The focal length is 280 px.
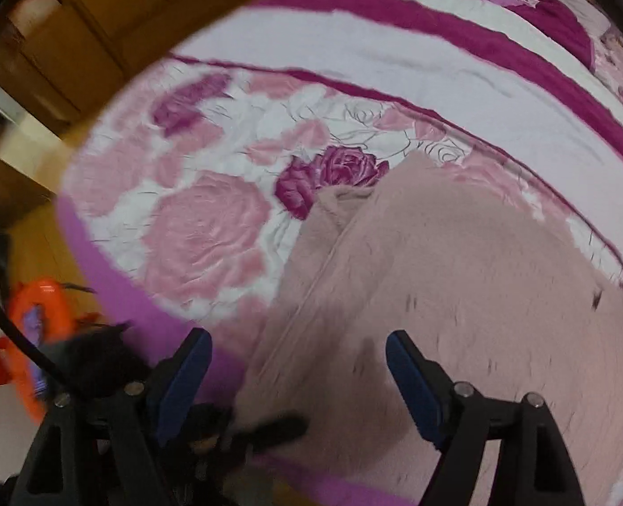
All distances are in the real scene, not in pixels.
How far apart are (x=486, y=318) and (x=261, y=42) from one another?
1.418 ft

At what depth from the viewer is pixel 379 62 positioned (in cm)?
26.4

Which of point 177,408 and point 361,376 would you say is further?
point 361,376

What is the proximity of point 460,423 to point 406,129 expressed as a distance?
0.781 ft

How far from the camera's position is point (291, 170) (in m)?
0.221

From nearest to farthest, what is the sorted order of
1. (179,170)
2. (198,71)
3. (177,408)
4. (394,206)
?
1. (177,408)
2. (394,206)
3. (179,170)
4. (198,71)

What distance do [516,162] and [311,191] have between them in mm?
201

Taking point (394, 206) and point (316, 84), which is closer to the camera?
point (394, 206)

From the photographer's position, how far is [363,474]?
13.7 cm

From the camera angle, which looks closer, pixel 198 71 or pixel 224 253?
pixel 224 253

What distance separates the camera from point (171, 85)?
30.9 centimetres

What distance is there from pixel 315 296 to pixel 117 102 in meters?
0.478

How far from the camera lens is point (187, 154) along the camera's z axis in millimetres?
246

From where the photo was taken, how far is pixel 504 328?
0.159 m

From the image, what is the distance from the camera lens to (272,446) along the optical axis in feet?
0.479

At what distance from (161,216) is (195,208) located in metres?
0.039

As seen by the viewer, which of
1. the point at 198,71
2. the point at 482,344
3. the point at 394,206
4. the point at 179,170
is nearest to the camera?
the point at 482,344

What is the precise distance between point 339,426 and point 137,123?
0.415 m

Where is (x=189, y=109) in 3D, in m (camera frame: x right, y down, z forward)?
(-0.144, -0.175, 0.273)

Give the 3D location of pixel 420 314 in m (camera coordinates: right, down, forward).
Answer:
(0.073, 0.041, 0.171)

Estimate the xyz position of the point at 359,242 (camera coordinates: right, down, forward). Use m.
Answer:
(0.034, -0.008, 0.192)

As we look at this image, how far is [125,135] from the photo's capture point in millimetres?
287

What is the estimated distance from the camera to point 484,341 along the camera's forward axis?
0.158 metres
